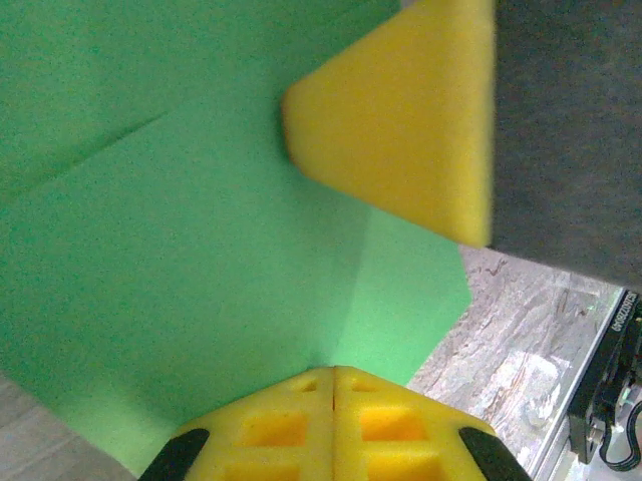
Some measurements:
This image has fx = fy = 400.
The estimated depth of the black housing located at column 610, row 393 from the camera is two hundred seventy-eight millimetres.
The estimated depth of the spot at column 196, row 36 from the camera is sixty-two millimetres.
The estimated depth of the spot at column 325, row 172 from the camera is sixty-eight millimetres.
